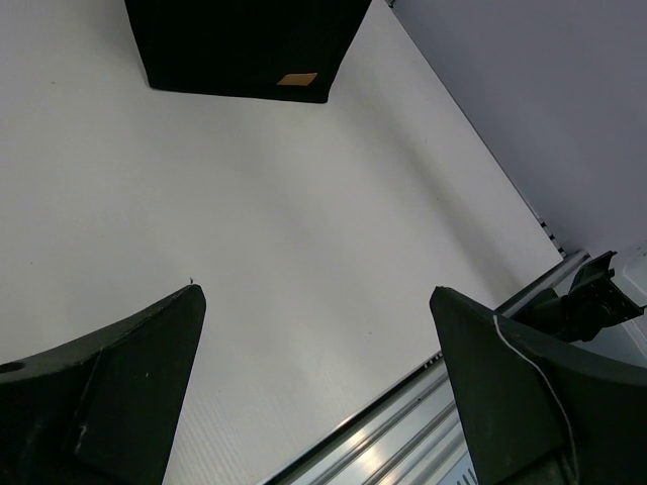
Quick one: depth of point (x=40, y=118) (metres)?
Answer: It's 0.37 m away.
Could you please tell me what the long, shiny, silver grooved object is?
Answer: It looks like a metal rail or extruded profile running along the edge of the white surface.
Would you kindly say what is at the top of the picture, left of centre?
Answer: It is a black object with a small tan patch near its lower edge.
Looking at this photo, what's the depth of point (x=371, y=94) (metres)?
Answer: Its depth is about 0.66 m.
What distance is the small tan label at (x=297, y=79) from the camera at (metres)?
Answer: 0.53 m, roughly.
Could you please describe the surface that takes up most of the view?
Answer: It is a plain, smooth, whitish flat surface, like a tabletop.
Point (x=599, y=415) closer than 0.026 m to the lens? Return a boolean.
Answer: False
